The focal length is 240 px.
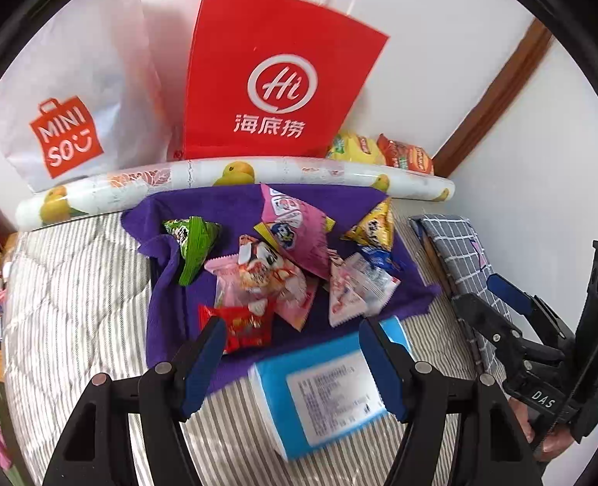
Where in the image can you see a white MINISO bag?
[65,118]

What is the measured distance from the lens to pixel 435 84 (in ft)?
1.277

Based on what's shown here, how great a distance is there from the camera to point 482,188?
1.734 ft

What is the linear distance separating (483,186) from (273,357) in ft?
2.323

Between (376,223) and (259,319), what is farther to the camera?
(376,223)

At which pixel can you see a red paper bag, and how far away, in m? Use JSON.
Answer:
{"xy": [274, 75], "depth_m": 0.226}

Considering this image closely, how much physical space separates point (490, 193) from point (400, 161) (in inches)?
12.48

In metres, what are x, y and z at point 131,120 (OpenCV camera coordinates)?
(-0.183, -0.140, 0.189)

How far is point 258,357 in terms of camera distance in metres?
0.179

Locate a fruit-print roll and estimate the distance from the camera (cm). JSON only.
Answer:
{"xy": [235, 174], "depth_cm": 27.2}

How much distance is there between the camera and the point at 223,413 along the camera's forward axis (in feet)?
0.562

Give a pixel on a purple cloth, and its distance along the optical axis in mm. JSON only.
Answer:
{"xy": [169, 300], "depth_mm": 193}

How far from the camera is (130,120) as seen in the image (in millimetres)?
189

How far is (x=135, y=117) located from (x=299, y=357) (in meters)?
0.297

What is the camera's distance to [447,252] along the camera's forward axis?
361 mm

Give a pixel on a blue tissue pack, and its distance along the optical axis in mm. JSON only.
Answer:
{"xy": [328, 393], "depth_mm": 161}

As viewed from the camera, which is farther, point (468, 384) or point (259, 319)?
point (259, 319)

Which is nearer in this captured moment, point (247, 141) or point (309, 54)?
point (309, 54)

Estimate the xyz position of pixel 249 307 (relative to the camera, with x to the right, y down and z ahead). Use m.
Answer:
(-0.044, 0.057, 0.201)

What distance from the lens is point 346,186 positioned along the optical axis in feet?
1.178

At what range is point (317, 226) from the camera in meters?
0.241

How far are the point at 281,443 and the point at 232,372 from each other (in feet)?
0.236
